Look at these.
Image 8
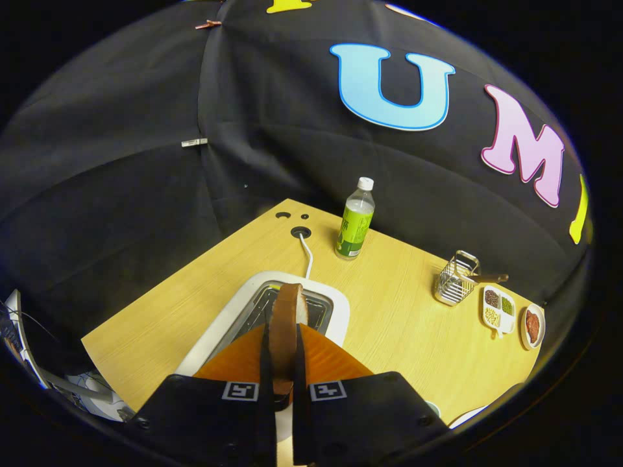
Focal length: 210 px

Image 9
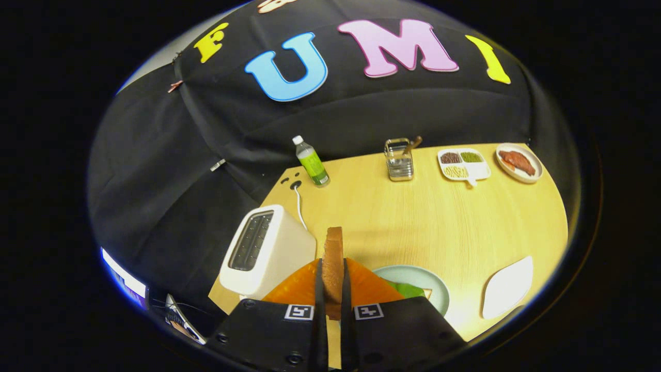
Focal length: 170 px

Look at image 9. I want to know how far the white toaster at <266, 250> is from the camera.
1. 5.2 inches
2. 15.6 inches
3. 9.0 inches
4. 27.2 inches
3
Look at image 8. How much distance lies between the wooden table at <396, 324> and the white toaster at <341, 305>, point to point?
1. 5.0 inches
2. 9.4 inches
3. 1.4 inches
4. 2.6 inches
2
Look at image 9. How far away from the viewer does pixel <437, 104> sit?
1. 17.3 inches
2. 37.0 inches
1
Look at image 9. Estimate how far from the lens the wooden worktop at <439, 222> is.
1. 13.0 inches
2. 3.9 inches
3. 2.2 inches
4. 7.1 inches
1
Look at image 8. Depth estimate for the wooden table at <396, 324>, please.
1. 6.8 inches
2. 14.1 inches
2
